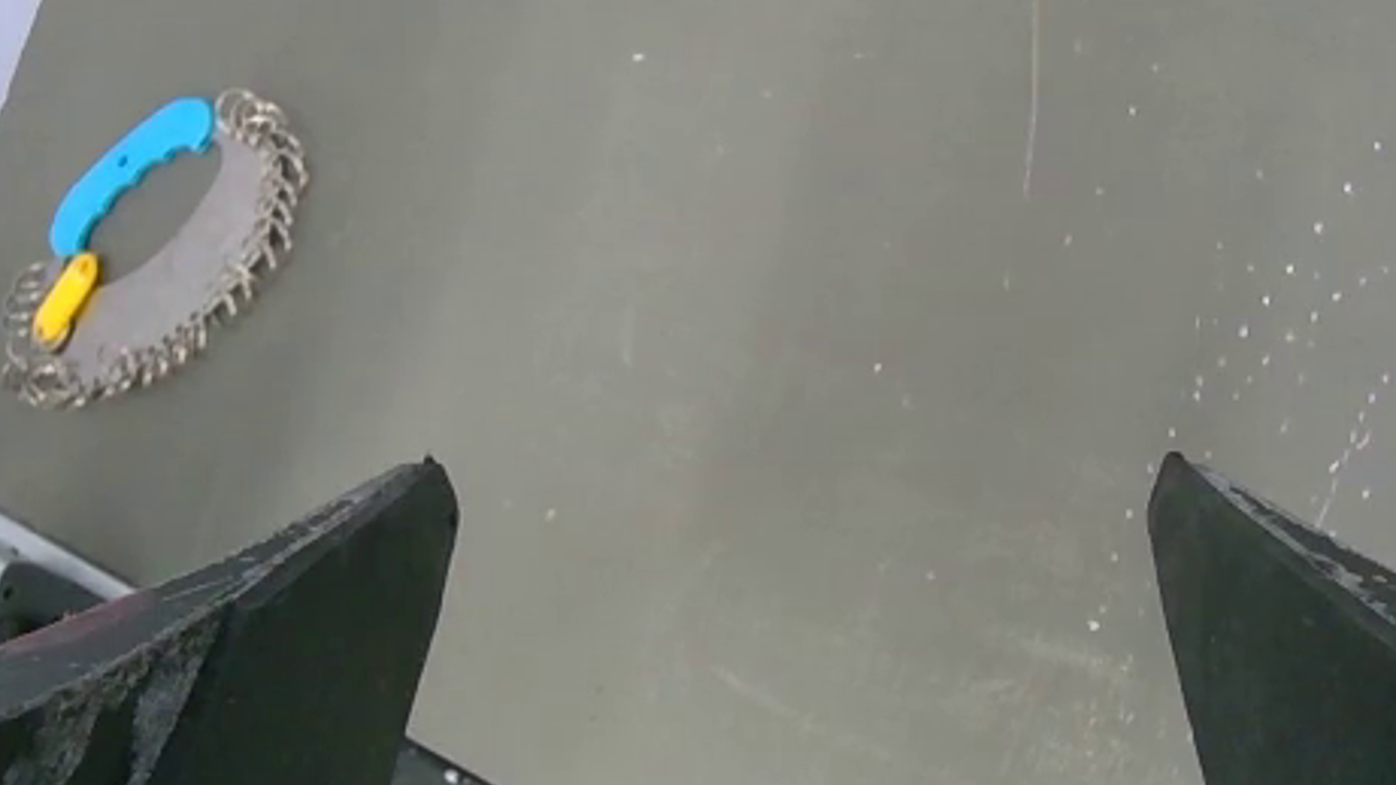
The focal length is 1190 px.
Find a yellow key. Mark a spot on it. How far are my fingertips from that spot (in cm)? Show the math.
Where the fingertips would meet: at (799, 486), depth ≈ 14.9 cm
Yellow key: at (74, 286), depth ≈ 58.1 cm
Forward = object depth − fingertip depth = 58.1 − 14.9 = 43.2 cm
Right of the fingertips ≈ -37.0 cm
Down from the fingertips ≈ -3.9 cm
Total distance = √(forward² + right² + down²) = √(43.2² + (-37.0)² + (-3.9)²) = 57.0 cm
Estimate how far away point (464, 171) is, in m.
0.506
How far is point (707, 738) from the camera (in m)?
0.412
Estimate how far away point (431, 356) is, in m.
0.493
